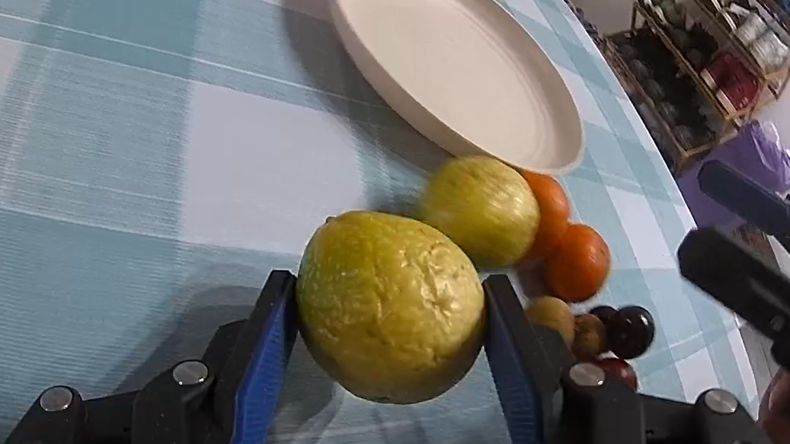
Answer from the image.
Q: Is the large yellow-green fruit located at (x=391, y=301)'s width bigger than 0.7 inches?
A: yep
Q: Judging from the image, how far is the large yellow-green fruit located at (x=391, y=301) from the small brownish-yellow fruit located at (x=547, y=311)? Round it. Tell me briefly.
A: I'd say 4 inches.
